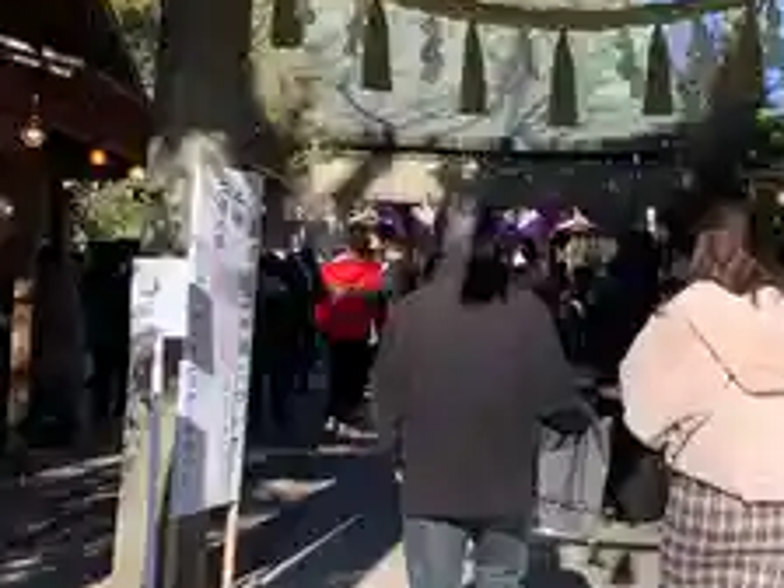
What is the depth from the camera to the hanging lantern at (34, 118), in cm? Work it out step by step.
Edge pixels: (39, 95), (25, 149)
True size across the line of sight ≈ 36.8 cm
Size in the image = √((39 − 25)² + (149 − 95)²) = 56 px
Focal length ≈ 1840 px
Distance from the camera = focal length × true size / size in the image = 1840 × 36.8 / 56 = 1209.1 cm
